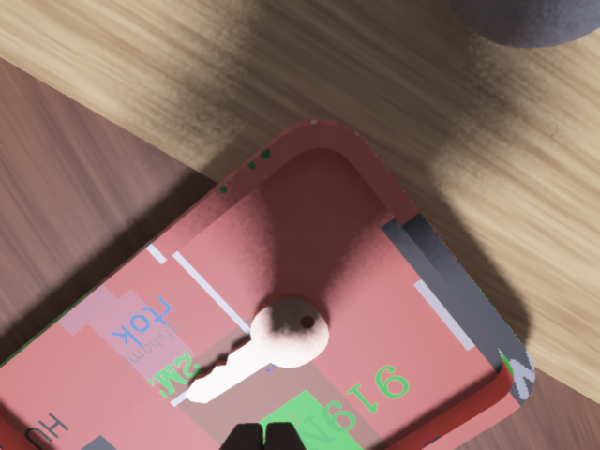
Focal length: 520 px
fingertips to the tray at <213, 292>, full move in tool frame pls
Answer in cm. Return JSON. Positive means right and down and forward. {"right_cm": -1.6, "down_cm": -2.9, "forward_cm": 2.7}
So is the surface at <511, 382> closer to the fingertips, or the key? Return JSON. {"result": "key"}
What forward distance along the approach axis separates the fingertips from the surface at <466, 416>, in cm? Return JSON. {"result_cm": 2.0}
If I want the jaws centered on the surface at <476, 262> vertically in the wrist view, how far up or down do I go, in cm? Return JSON. Use signs: + is down. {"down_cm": -3.7}
How far left/right must the TCP travel to sit in line with the surface at <466, 416>, in cm? Return JSON. Positive means right. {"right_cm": 5.7}
